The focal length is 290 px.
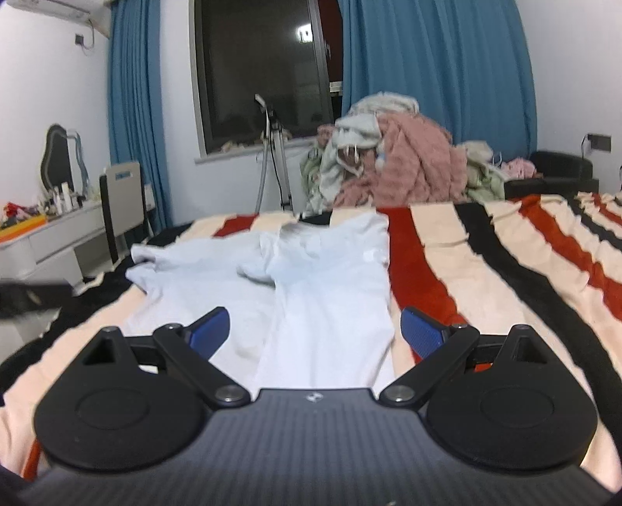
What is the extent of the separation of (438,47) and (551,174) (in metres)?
1.07

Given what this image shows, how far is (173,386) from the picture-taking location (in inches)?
2.07

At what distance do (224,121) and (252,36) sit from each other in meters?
0.66

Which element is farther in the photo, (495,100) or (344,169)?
(495,100)

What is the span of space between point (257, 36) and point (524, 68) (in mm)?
1910

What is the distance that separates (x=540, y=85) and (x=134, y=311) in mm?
2381

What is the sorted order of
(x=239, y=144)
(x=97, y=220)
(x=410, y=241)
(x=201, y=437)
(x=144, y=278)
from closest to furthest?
(x=201, y=437), (x=144, y=278), (x=410, y=241), (x=97, y=220), (x=239, y=144)

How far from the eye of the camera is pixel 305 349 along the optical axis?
0.30 meters

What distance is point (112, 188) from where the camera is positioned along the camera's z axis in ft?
3.67

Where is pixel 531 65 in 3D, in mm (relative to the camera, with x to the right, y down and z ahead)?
(1533, -1245, 1322)

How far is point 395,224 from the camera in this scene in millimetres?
654

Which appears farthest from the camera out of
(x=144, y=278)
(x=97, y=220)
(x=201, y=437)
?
(x=97, y=220)

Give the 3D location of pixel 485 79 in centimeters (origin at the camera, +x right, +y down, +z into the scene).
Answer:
(113.1, -107.1, 145.7)

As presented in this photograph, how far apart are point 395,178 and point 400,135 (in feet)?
0.67

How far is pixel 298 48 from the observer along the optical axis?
1650 millimetres

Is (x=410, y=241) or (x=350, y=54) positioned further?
(x=350, y=54)

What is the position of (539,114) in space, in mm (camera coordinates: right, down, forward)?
(1580, -890, 1430)

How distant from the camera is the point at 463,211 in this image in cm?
65.9

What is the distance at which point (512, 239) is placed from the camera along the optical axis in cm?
52.2

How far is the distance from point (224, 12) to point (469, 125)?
74.71 inches

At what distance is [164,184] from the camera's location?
5.986 ft

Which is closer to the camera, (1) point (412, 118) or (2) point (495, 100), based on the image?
(1) point (412, 118)

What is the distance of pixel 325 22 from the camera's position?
157.7 centimetres
